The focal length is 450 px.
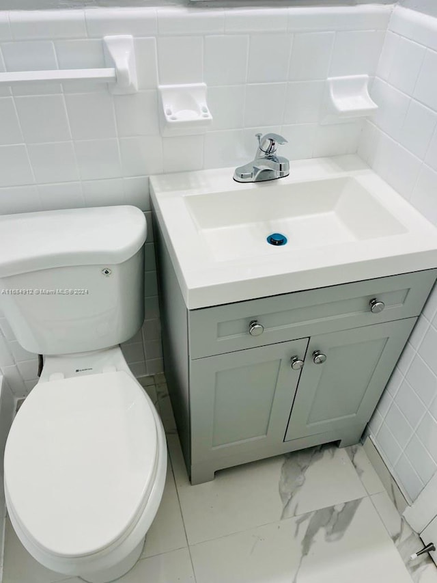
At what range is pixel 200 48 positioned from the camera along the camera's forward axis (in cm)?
105

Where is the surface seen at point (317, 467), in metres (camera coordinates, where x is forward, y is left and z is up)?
(1.49, -0.33, -0.58)

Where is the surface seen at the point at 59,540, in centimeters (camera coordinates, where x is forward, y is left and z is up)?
(90, 32, -50)

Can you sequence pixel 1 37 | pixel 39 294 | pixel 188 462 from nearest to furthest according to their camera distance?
pixel 1 37
pixel 39 294
pixel 188 462

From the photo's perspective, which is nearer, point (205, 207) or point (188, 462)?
point (205, 207)

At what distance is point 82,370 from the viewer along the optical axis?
4.08 ft

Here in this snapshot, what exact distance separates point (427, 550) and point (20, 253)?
1.35 metres

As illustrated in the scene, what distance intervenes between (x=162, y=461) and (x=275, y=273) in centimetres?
51

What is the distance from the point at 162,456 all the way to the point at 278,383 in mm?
355

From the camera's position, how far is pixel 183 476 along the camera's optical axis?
1.45m

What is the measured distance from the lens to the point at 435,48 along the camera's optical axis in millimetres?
994

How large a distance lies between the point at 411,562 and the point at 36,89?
1.58m

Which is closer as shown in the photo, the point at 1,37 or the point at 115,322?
the point at 1,37

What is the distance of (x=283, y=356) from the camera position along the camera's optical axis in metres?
1.13

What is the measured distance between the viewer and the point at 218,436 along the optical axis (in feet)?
4.20

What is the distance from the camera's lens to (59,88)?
1020mm

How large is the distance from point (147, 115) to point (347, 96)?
1.73 ft

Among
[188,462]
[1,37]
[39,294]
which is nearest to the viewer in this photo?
[1,37]

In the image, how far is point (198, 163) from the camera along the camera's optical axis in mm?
1232

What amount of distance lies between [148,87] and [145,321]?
2.47ft

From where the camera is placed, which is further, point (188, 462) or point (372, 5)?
point (188, 462)

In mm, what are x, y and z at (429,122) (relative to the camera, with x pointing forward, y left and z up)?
(1045, -488, 390)

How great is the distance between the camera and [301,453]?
1.53 m
